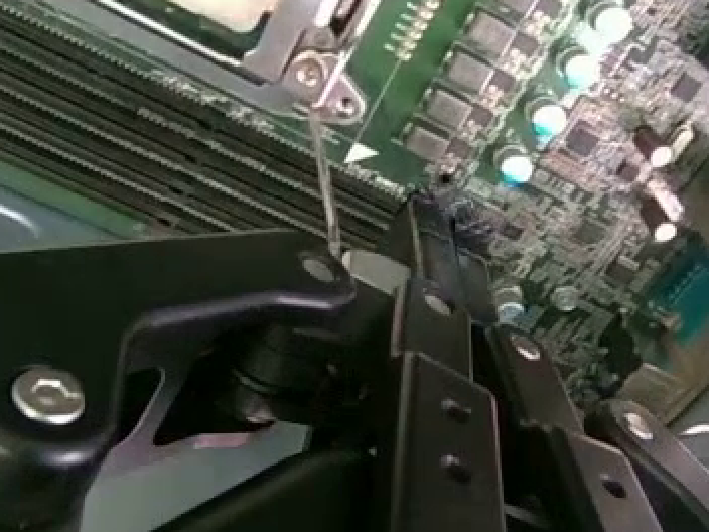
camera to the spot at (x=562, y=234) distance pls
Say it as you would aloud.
two hundred twenty millimetres
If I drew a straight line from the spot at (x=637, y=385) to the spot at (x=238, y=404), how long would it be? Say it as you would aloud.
one hundred forty-two millimetres
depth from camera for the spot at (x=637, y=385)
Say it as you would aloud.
two hundred fourteen millimetres
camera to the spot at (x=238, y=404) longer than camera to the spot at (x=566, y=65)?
no
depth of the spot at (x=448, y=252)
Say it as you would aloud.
one hundred forty-three millimetres
